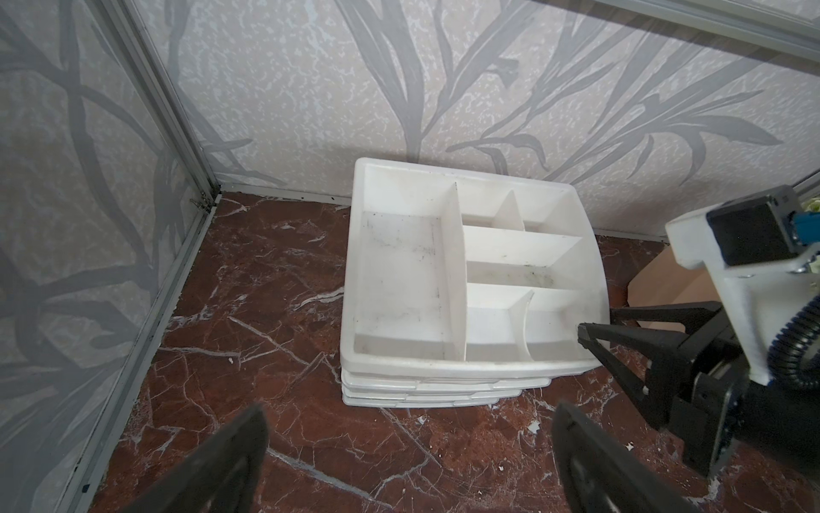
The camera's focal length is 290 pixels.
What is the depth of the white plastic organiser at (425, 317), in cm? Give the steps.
Physical span: about 23.4 cm
Edge pixels: (345, 280), (607, 300)
Span in pixels = sqrt((607 - 345)^2 + (300 - 280)^2) = 263 px
Depth = focal length * physical span / span in pixels = 290 * 23.4 / 263 = 25.8 cm
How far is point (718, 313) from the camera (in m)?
0.195
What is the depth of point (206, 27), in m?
0.372
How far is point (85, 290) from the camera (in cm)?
35.7
